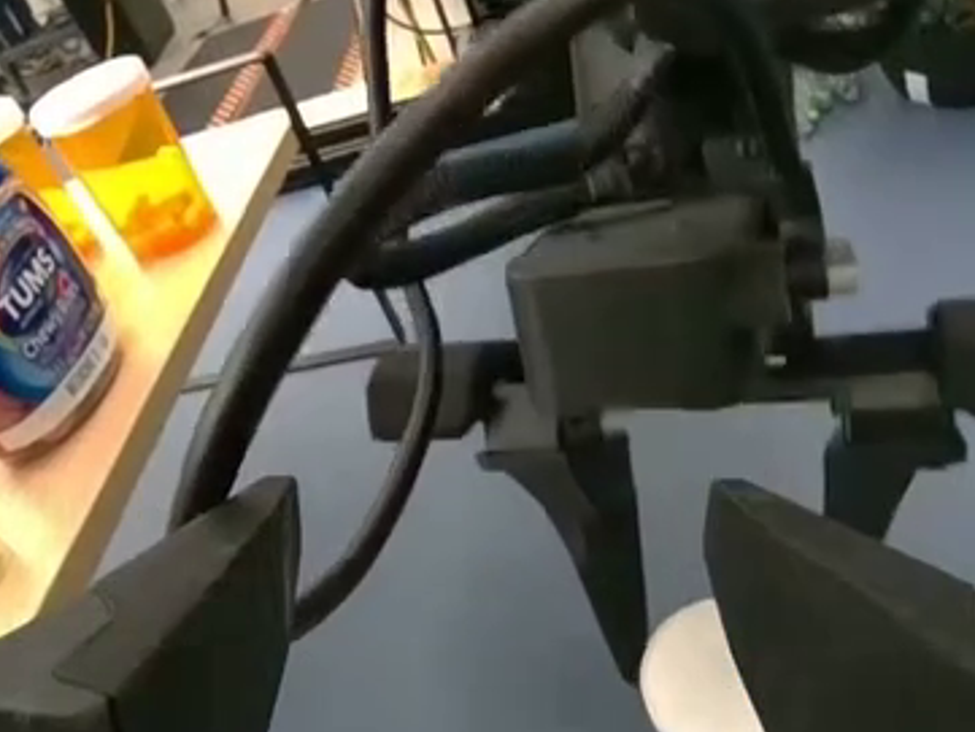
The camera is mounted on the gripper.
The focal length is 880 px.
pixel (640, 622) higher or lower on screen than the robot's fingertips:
Lower.
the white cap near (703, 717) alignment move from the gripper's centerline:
Right by 2.4 inches, down by 4.2 inches.
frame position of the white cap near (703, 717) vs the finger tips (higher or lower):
Lower.
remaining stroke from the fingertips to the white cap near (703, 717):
3.3 inches.
